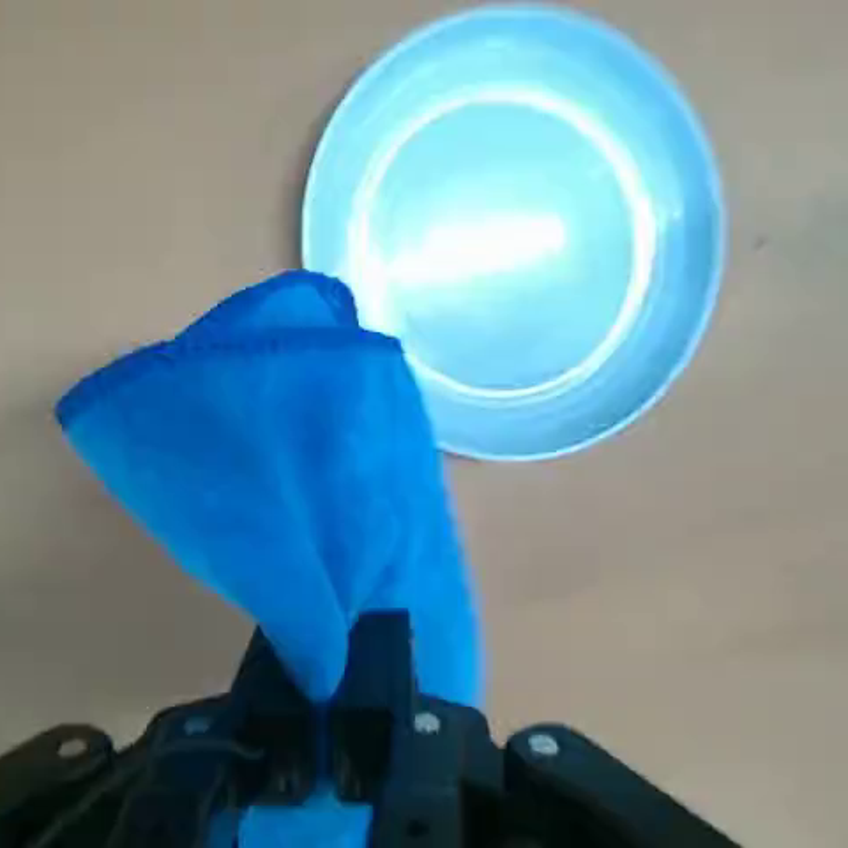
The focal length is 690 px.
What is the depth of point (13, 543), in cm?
30.4
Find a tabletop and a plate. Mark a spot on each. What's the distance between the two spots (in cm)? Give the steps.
Tabletop: pixel (37, 159), depth ~ 28.5 cm
Plate: pixel (514, 246), depth ~ 32.4 cm
Gap across the image ~ 21.0 cm
Depth gap = 32.4 - 28.5 = 3.9 cm
Total distance = sqrt(gap across the image**2 + depth gap**2) = sqrt(21.0**2 + 3.9**2) = 21.4 cm
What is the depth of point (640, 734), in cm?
37.9
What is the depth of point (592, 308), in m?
0.334
